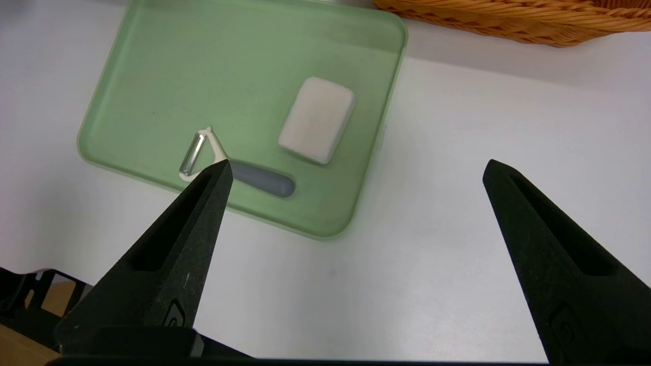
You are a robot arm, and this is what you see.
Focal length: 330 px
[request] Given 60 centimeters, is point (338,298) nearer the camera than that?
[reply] Yes.
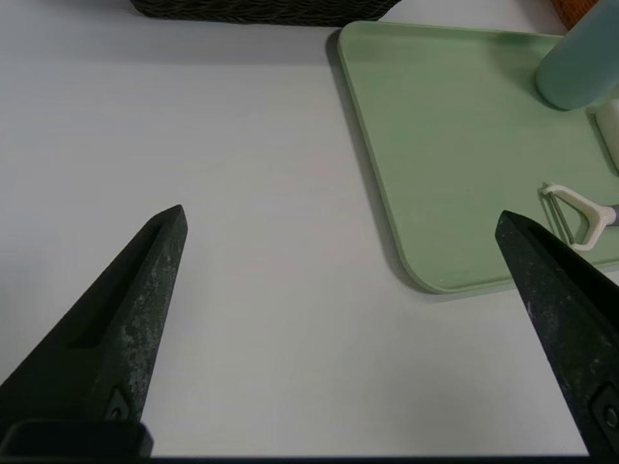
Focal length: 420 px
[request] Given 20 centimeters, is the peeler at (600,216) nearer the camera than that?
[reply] No.
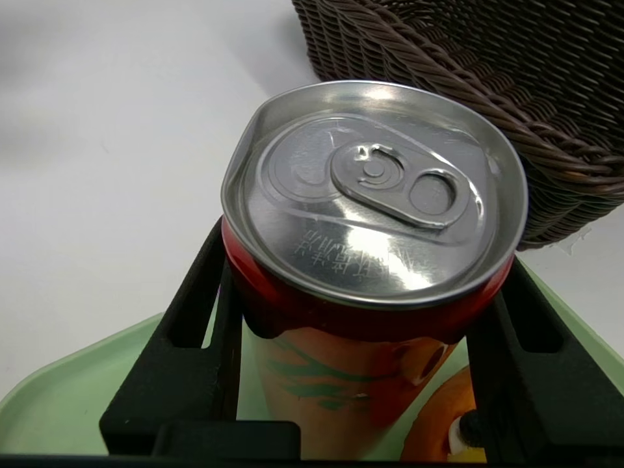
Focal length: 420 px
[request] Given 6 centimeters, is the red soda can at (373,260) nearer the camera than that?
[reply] No.
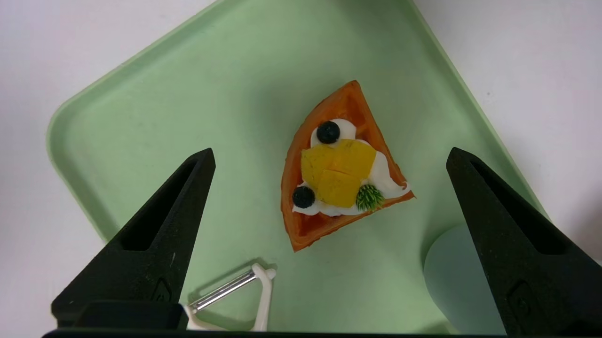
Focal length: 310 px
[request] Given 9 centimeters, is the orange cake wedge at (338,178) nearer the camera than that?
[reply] No.
